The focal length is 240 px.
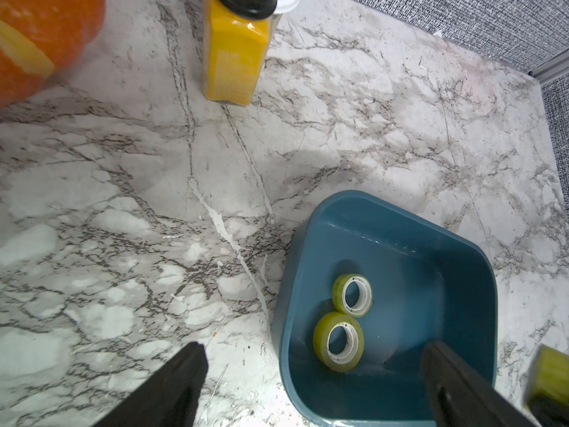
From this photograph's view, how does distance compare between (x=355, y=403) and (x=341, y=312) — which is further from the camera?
(x=341, y=312)

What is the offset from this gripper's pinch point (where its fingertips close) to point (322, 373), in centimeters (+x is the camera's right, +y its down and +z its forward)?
(2.4, 8.3, 11.8)

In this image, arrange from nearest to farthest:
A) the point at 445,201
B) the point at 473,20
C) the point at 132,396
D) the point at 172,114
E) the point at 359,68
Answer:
the point at 132,396
the point at 172,114
the point at 359,68
the point at 445,201
the point at 473,20

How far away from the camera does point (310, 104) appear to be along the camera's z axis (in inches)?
10.47

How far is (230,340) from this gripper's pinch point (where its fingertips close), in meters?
0.13

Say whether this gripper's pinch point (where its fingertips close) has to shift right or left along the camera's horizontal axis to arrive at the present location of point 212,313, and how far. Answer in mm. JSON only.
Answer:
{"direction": "left", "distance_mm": 68}

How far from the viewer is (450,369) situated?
0.229 feet

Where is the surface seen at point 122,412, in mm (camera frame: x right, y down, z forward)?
(-41, 48, 65)

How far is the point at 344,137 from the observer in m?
0.28

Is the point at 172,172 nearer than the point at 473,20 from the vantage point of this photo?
Yes

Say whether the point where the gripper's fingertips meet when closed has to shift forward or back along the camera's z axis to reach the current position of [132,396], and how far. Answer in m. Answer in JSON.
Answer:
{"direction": "back", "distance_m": 0.023}

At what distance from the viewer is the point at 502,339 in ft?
1.07

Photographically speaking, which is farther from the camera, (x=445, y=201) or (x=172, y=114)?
(x=445, y=201)

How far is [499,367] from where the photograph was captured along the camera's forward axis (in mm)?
317

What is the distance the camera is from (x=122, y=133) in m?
0.20

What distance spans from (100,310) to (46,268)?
4.1cm

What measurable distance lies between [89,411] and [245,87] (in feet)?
0.80

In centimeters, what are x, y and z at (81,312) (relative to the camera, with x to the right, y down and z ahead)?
(-13.5, 6.3, 17.6)

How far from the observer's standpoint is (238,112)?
0.772 ft

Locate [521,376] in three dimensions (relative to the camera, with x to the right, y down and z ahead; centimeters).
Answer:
(37.4, 24.1, 33.3)

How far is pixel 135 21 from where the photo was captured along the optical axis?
216 mm

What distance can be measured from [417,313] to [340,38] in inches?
13.02

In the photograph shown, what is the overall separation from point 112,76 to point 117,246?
12.4 centimetres

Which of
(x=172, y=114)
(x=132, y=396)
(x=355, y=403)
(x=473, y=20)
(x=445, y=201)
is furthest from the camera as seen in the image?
(x=473, y=20)

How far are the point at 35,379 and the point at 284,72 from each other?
0.30m

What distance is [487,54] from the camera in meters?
0.46

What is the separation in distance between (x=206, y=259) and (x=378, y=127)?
0.25 metres
